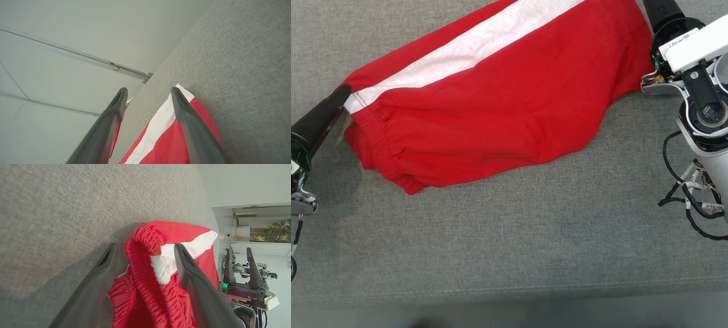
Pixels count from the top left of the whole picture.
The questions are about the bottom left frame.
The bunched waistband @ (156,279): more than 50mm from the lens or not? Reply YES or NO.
YES
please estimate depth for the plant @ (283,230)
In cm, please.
332cm
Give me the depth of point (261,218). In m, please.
3.45m
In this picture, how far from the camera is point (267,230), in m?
3.52m
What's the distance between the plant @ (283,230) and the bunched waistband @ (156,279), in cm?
463cm
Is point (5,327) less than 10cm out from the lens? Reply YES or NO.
YES
